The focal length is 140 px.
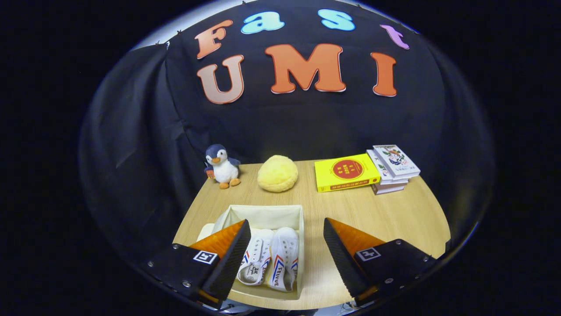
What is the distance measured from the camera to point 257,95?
0.651 meters

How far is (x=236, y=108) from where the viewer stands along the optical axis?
0.714m

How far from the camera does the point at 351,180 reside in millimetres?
508

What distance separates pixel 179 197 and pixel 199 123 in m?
0.623

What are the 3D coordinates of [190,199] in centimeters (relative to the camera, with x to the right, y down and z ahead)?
(-70.9, 30.2, 88.1)

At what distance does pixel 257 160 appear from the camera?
912mm

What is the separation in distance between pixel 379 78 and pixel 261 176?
78.3 centimetres

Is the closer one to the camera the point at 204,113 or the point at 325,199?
the point at 325,199

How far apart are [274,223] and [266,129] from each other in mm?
581

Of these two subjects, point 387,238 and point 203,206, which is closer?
point 387,238

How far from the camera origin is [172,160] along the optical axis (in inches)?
30.29

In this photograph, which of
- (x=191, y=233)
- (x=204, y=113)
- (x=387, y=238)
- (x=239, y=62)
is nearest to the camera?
(x=387, y=238)

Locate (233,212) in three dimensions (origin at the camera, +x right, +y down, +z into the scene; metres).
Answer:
(-0.137, 0.146, 0.342)

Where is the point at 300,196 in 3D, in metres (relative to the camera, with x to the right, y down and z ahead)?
(0.058, 0.146, 0.549)

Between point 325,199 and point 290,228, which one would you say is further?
point 325,199

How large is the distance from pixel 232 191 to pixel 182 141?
611mm

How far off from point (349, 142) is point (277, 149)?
0.416 meters

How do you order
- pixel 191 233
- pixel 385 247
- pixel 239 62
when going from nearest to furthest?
pixel 385 247, pixel 191 233, pixel 239 62

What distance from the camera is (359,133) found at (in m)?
0.694

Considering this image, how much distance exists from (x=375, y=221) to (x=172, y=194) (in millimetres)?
1172

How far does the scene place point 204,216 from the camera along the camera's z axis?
49.0 centimetres

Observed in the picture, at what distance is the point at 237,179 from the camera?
64.0cm

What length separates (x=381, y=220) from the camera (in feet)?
1.247
